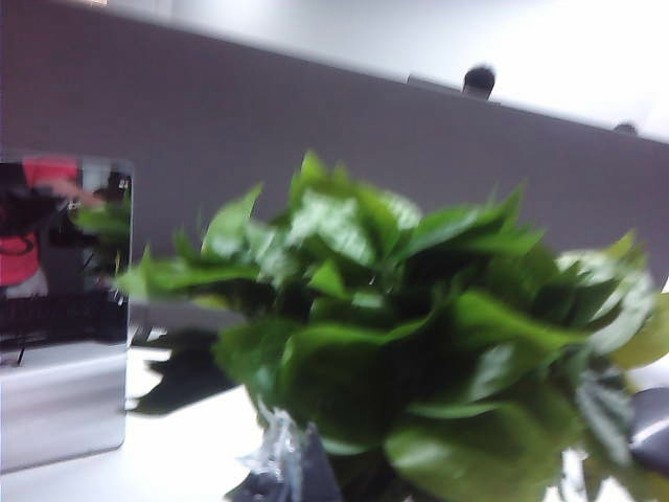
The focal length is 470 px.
Q: how far is the hand from the silver box seen at (63, 397) at the finger tips
A: 37.4 cm
